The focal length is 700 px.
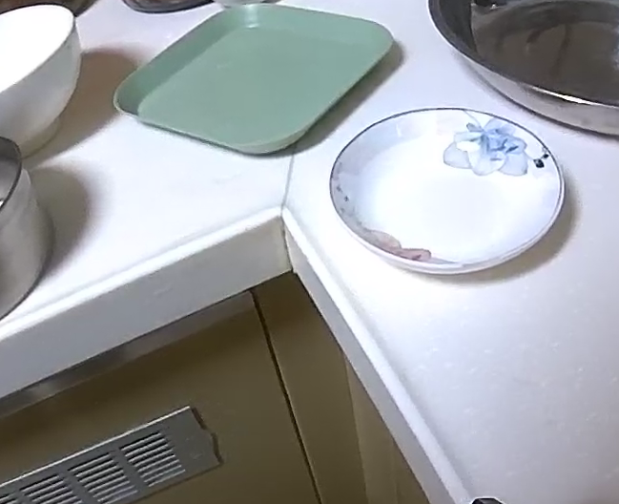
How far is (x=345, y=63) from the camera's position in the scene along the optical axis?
42.1 cm

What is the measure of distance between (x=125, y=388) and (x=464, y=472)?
23.3 cm

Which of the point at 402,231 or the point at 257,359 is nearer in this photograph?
the point at 402,231

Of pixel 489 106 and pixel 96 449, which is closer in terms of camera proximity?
pixel 489 106

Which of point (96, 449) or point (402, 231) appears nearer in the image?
point (402, 231)

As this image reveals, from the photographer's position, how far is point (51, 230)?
0.348 m

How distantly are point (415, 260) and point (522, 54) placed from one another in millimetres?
184

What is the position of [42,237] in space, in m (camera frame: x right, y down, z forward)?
(-0.131, -0.009, 0.335)

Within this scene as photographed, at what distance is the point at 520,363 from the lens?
0.855ft

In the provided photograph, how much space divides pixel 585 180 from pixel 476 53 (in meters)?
0.085

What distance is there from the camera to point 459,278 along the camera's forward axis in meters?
0.294

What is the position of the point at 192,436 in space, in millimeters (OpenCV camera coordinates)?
(-77, 121, 455)

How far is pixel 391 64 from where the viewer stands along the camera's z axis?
0.415 metres

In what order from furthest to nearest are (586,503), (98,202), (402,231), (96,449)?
(96,449), (98,202), (402,231), (586,503)

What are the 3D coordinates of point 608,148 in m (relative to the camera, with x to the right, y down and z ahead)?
(0.151, -0.055, 0.338)

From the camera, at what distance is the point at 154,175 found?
0.375 metres

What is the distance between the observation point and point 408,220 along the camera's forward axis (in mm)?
319

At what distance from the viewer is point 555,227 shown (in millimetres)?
307

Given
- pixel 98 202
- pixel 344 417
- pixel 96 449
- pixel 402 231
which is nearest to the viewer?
pixel 402 231

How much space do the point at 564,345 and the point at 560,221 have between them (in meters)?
0.068

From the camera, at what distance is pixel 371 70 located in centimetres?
41.5

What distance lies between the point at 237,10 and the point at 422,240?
24.5 cm

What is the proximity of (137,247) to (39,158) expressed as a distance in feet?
0.399
